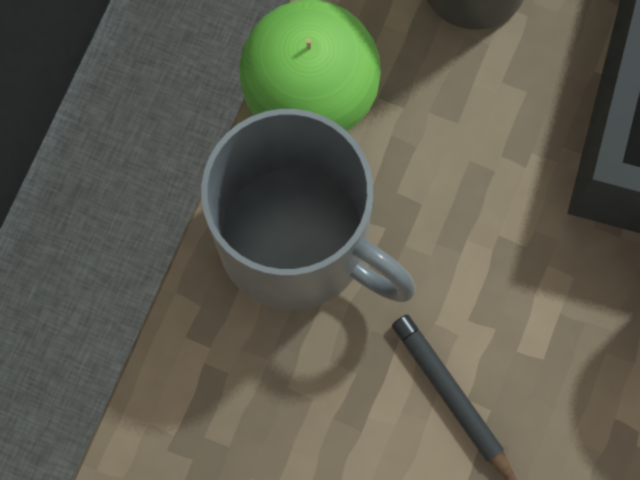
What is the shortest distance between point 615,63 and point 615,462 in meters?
0.222

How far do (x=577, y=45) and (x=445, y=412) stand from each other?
0.769ft

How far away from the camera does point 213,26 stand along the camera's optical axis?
5.229 feet

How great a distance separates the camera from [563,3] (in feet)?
2.587

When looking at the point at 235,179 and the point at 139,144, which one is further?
the point at 139,144

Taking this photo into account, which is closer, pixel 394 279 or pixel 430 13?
pixel 394 279

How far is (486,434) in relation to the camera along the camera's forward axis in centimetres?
72.0

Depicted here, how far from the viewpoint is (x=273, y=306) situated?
0.743 metres

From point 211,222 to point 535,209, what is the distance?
209 mm

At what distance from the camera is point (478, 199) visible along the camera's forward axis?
0.762 meters

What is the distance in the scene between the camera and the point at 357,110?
723mm

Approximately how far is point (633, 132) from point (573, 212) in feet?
0.204

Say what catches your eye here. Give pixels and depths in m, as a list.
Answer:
- marker (452, 395): 0.724 m

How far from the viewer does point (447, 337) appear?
744 mm

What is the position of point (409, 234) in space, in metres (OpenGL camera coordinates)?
(0.052, 0.003, -0.757)

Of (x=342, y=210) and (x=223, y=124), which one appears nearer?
(x=342, y=210)

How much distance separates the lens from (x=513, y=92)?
30.56 inches

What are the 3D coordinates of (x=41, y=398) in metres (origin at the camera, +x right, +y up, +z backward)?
(-0.319, -0.181, -1.494)
